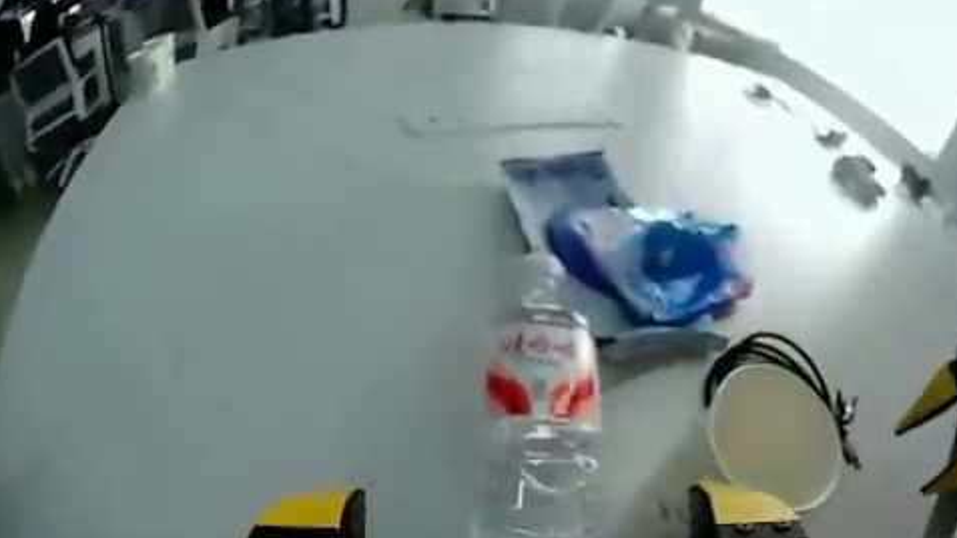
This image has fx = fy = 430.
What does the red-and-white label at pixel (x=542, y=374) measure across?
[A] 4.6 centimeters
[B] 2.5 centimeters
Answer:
[A] 4.6 centimeters
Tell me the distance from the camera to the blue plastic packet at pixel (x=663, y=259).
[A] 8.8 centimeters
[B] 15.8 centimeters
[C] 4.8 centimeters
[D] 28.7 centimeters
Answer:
[D] 28.7 centimeters
